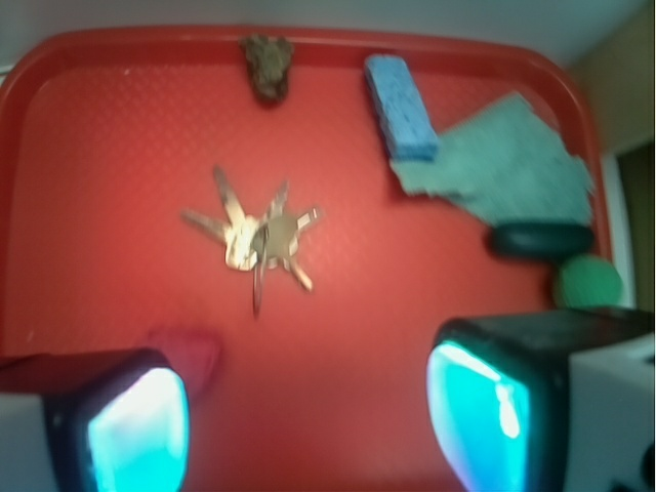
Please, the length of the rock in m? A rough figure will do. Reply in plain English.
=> I make the rock about 0.04 m.
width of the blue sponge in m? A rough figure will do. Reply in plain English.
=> 0.03 m, roughly.
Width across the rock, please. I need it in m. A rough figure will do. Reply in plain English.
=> It's about 0.03 m across.
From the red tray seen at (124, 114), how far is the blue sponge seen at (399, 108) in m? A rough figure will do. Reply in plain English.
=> They're about 0.17 m apart.
